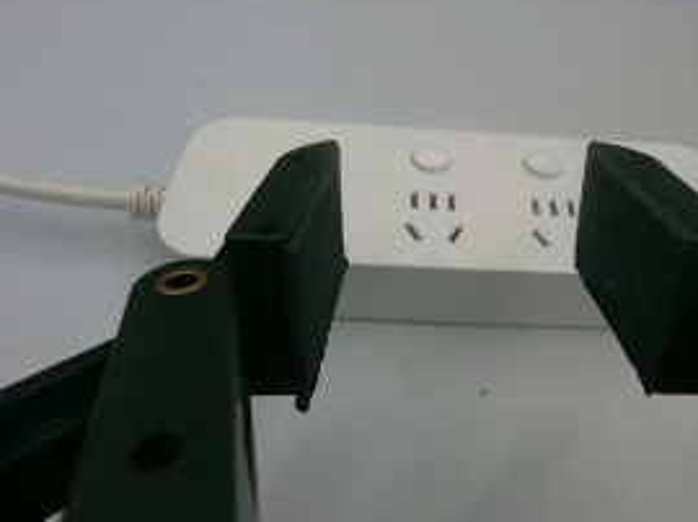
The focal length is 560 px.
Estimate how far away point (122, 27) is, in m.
0.309
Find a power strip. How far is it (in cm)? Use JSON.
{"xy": [458, 197], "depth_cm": 19.5}
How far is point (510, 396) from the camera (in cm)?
18.0
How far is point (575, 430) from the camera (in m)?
0.173
